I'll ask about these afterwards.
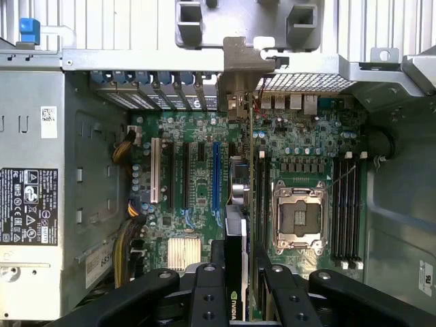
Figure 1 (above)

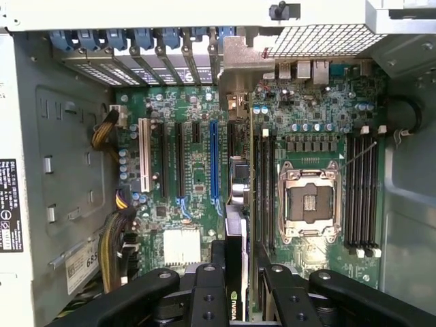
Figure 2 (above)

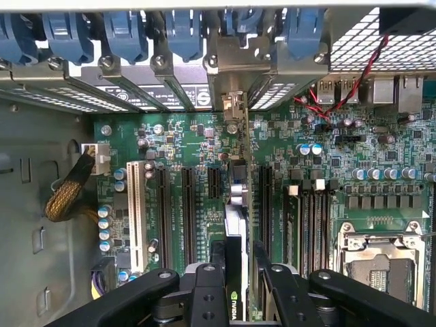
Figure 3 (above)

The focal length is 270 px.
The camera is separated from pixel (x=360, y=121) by 0.203 meters.
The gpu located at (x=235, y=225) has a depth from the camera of 0.147 meters.
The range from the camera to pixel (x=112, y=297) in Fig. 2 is 0.091 meters.
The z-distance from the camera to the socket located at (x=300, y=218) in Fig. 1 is 0.365 meters.
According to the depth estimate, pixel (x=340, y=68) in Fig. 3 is 0.166 meters from the camera.
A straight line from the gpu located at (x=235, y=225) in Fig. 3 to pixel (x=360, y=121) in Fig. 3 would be 0.132 meters long.
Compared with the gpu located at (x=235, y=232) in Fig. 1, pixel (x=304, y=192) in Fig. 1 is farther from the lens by 0.226 meters.
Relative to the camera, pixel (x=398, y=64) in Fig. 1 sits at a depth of 0.230 meters.
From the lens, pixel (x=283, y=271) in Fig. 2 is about 0.114 meters away.
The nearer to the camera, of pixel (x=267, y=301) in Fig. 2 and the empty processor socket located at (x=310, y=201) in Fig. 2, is pixel (x=267, y=301) in Fig. 2.
